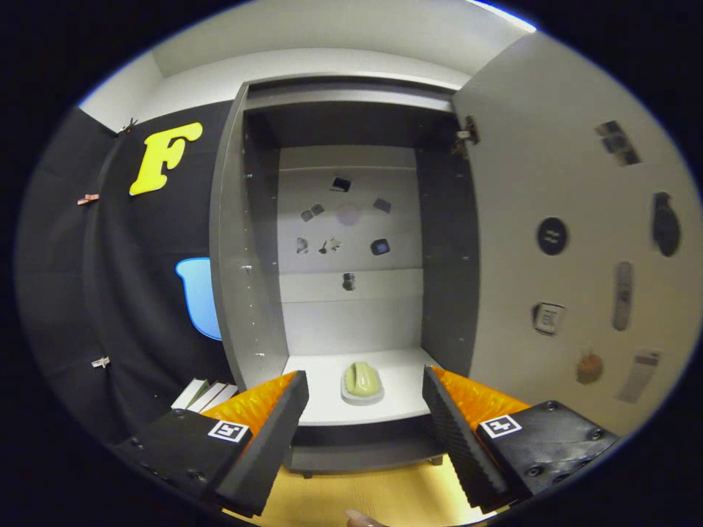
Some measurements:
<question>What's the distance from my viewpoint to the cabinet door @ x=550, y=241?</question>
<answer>Around 17 centimetres</answer>
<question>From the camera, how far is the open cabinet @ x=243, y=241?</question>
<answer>Around 33 centimetres</answer>
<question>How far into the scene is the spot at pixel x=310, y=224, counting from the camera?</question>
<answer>Around 55 centimetres</answer>
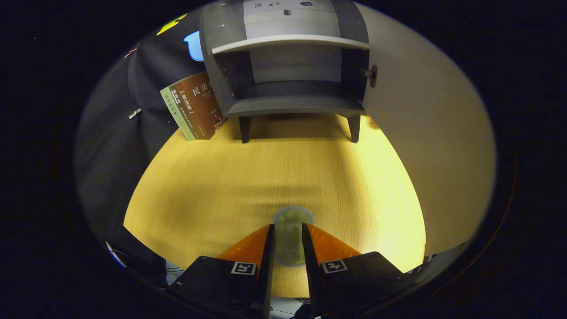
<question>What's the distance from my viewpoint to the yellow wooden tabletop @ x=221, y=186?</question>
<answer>Around 32 centimetres</answer>
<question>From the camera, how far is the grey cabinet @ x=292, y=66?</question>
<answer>Around 44 centimetres</answer>
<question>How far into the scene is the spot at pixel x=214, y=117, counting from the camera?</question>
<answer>Around 45 centimetres</answer>
